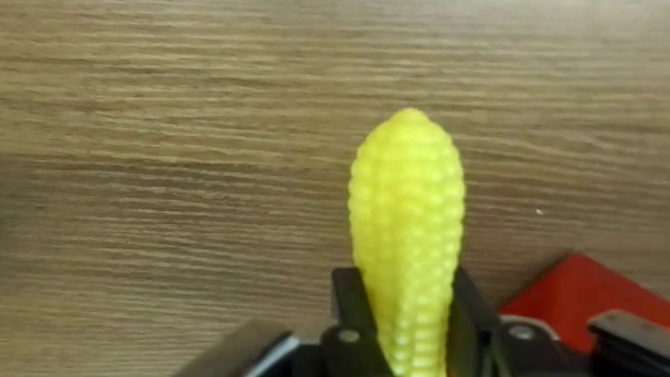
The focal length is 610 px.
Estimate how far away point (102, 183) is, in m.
0.276
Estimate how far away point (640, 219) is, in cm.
27.5
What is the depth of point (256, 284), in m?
0.286
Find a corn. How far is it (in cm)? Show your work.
Pixel: (406, 185)
Edge pixels: (355, 264), (455, 269)
Apparent span = sqrt((455 - 355)**2 + (269 - 264)**2) = 100 px
Actual span ~ 2.5 cm
Depth = focal length * actual span / apparent span = 610 * 2.5 / 100 = 15.2 cm
